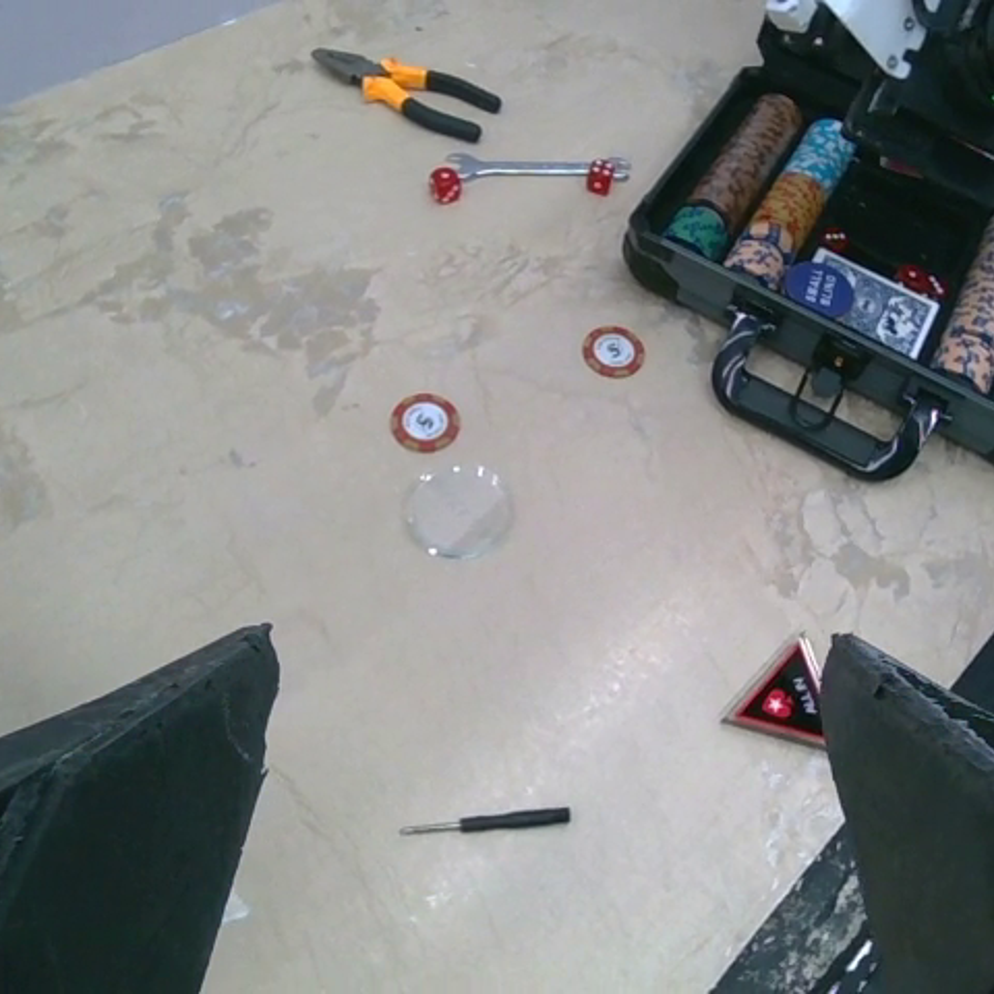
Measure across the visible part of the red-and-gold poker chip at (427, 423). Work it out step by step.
True size ~ 3.9 cm
Edge pixels: (392, 423), (458, 423)
Size in the image = 458 - 392 = 66 px
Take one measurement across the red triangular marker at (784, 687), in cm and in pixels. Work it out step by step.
True size ~ 5.6 cm
Edge pixels: (773, 734), (797, 637)
Size in the image = sqrt((797 - 773)**2 + (734 - 637)**2) = 100 px
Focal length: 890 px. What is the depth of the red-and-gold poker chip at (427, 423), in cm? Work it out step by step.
Distance from the camera = focal length * true size / size in the image = 890 * 3.9 / 66 = 52.6 cm
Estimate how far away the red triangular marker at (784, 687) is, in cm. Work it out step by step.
Distance from the camera = focal length * true size / size in the image = 890 * 5.6 / 100 = 49.8 cm
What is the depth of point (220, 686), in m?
0.122
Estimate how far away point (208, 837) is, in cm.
11.8
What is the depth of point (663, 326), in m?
0.594
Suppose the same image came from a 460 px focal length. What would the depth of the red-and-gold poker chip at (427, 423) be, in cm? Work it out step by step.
Distance from the camera = focal length * true size / size in the image = 460 * 3.9 / 66 = 27.2 cm
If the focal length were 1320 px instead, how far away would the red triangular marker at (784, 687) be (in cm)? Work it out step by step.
Distance from the camera = focal length * true size / size in the image = 1320 * 5.6 / 100 = 73.9 cm
